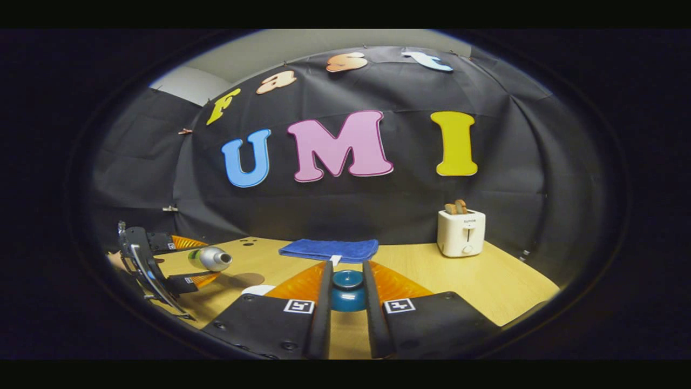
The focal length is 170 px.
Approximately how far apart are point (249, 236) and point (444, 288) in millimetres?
922

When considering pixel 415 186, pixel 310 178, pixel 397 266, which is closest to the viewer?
pixel 397 266

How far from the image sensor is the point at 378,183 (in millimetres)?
525

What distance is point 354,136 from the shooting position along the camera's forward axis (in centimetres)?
48.9

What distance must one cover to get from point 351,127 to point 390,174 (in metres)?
0.222

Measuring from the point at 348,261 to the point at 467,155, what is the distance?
0.560 meters

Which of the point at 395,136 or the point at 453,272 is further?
the point at 395,136

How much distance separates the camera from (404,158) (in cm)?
47.1

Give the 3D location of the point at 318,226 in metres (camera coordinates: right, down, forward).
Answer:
(-0.107, 0.083, 0.641)

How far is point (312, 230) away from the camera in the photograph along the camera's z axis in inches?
25.84

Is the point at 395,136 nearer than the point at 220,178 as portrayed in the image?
Yes

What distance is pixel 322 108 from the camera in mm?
477

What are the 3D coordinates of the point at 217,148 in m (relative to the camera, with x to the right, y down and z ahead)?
(-0.684, -0.357, 0.582)

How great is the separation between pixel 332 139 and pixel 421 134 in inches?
11.71

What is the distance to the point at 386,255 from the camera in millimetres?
493

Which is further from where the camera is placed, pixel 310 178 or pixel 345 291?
pixel 310 178

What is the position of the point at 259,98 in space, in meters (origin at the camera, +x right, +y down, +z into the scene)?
(-0.416, -0.598, 0.506)

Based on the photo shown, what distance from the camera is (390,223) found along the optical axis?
56.0 centimetres

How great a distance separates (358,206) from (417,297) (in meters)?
0.506

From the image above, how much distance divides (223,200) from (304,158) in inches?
21.96

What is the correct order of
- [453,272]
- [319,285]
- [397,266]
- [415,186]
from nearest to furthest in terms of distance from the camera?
[319,285] < [453,272] < [397,266] < [415,186]

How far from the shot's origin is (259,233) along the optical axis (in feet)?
2.465

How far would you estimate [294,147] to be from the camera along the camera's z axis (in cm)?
55.5
